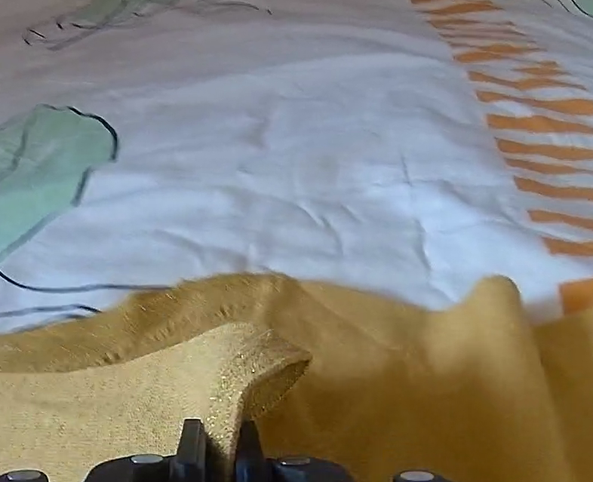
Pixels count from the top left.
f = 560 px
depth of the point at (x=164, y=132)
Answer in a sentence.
The point at (x=164, y=132) lies at roughly 411 mm from the camera.
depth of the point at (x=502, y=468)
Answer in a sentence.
The point at (x=502, y=468) lies at roughly 168 mm from the camera.
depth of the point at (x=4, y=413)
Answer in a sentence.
The point at (x=4, y=413) lies at roughly 213 mm from the camera.
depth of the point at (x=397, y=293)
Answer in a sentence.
The point at (x=397, y=293) lies at roughly 258 mm from the camera.
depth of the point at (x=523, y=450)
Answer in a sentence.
The point at (x=523, y=450) lies at roughly 167 mm from the camera.
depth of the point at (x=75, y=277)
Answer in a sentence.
The point at (x=75, y=277) lies at roughly 290 mm from the camera.
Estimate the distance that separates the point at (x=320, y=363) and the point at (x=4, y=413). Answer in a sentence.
From the point at (x=320, y=363) to the point at (x=4, y=413) it is 139 mm.
